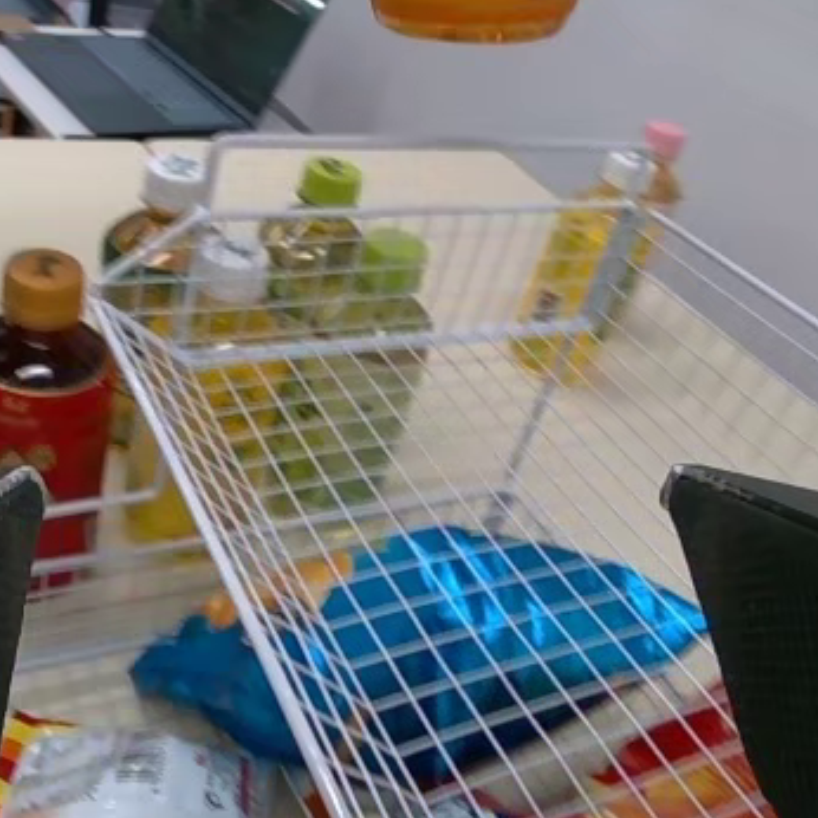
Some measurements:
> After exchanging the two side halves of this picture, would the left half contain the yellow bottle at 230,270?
no
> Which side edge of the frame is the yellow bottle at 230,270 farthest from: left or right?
right
